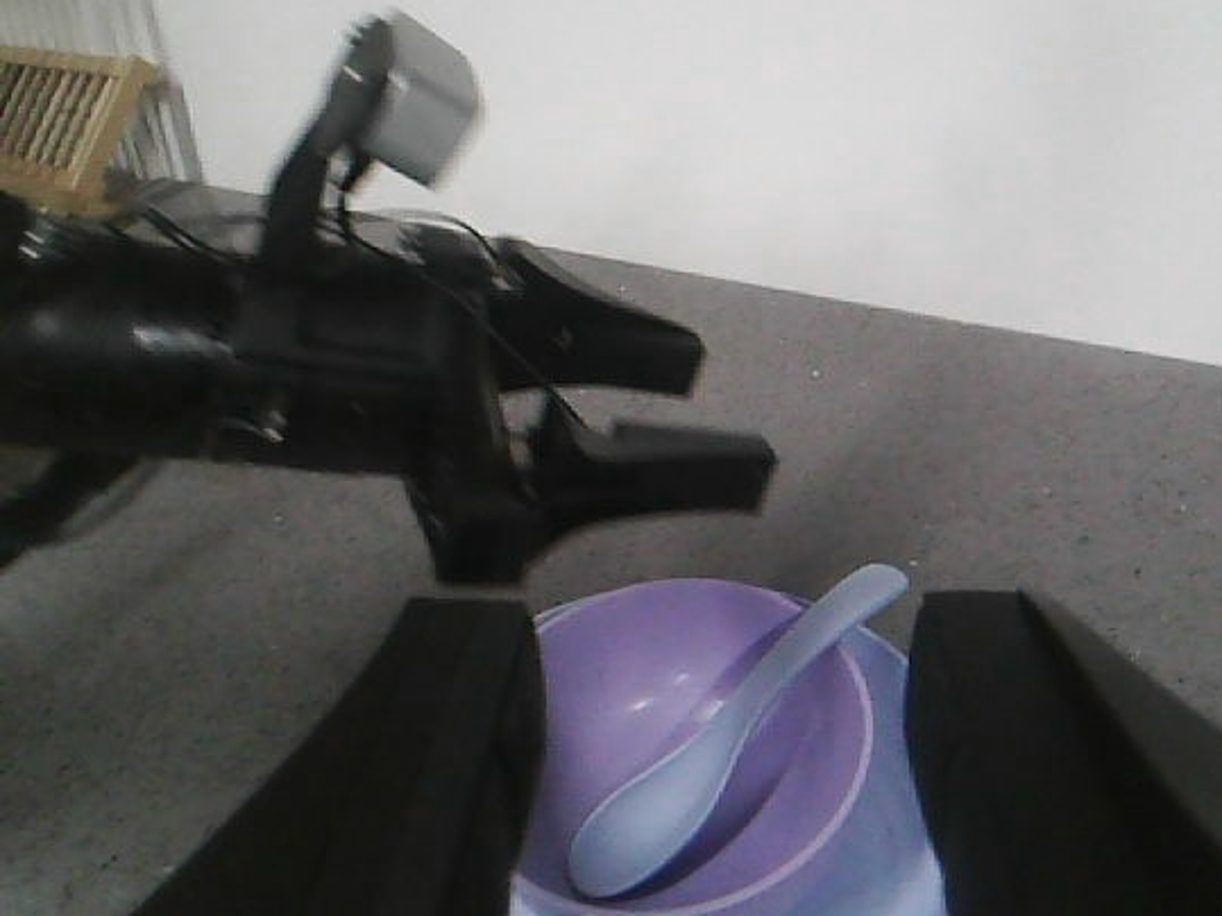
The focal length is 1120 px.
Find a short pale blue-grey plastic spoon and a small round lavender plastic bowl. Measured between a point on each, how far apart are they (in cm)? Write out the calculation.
Short pale blue-grey plastic spoon: pixel (722, 738), depth ≈ 38.6 cm
Small round lavender plastic bowl: pixel (660, 685), depth ≈ 42.7 cm
Difference across the image ≈ 2.4 cm
Depth difference = 42.7 - 38.6 = 4.1 cm
Total distance = √(difference across the image² + depth difference²) = √(2.4² + 4.1²) = 4.8 cm
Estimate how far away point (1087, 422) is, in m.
0.590
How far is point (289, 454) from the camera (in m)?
0.274
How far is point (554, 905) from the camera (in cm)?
32.5
